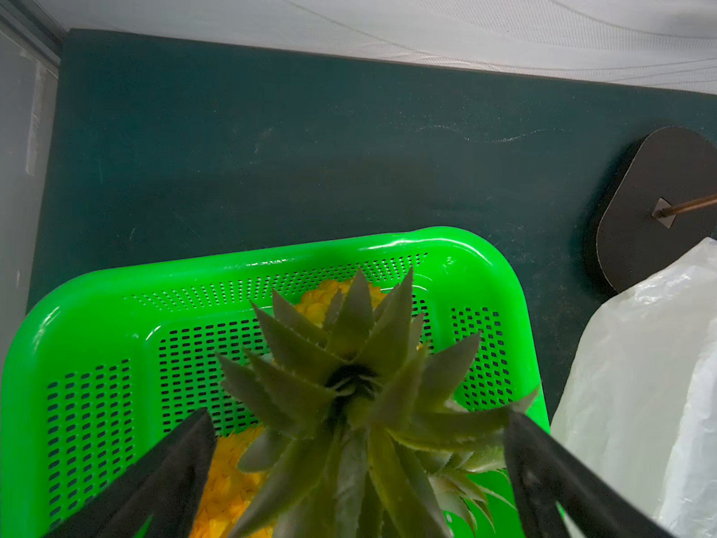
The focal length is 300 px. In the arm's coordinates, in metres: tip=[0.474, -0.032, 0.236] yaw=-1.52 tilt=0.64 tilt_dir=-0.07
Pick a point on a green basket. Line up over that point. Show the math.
Green basket: at (257, 253)
Spot straight below the gripper: (339, 348)
Offset right in the picture ≈ -0.064 m
Offset up in the picture ≈ 0.075 m
Picture right, in the arm's axes = (cos(yaw), sin(yaw)) = (cos(-1.52), sin(-1.52)) = (0.051, -0.999)
Picture up, in the arm's axes = (-sin(yaw), cos(yaw)) = (0.999, 0.051)
Move = offset right × picture right + offset up × picture up = -0.064 × (0.051, -0.999) + 0.075 × (0.999, 0.051) = (0.072, 0.068) m
New position = tip + move = (0.474, -0.032) + (0.072, 0.068) = (0.546, 0.036) m
Length of the move = √(0.072² + 0.068²) = 0.099 m
Already lined up (within 0.02 m)? 0.099 ≥ 0.02, so no
